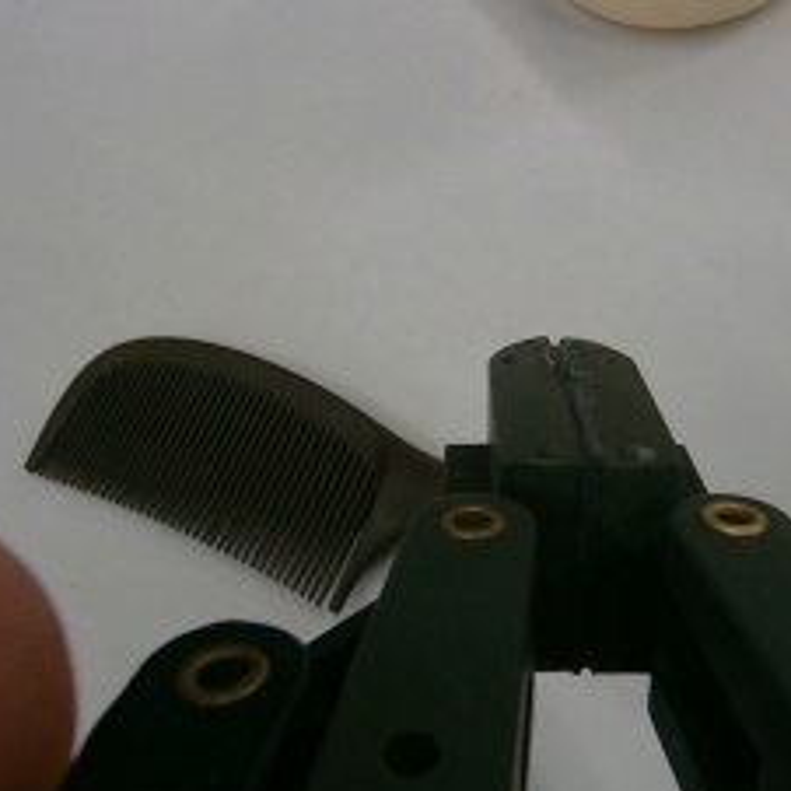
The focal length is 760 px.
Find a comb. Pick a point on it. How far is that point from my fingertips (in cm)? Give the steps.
Where the fingertips would meet: pixel (563, 463), depth ≈ 11.2 cm
Comb: pixel (190, 432), depth ≈ 20.9 cm
Forward = object depth - fingertip depth = 20.9 - 11.2 = 9.7 cm
Right of the fingertips ≈ -9.5 cm
Down from the fingertips ≈ -0.3 cm
Total distance = √(forward² + right² + down²) = √(9.7² + (-9.5)² + (-0.3)²) = 13.6 cm
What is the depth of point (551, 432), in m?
0.091
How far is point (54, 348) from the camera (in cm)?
23.0
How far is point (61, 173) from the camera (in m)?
0.258
